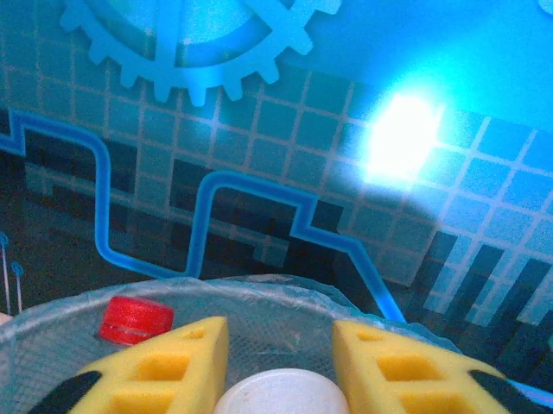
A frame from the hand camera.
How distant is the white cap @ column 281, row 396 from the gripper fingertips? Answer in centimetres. About 2.0 centimeters
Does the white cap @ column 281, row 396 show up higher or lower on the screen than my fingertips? Lower
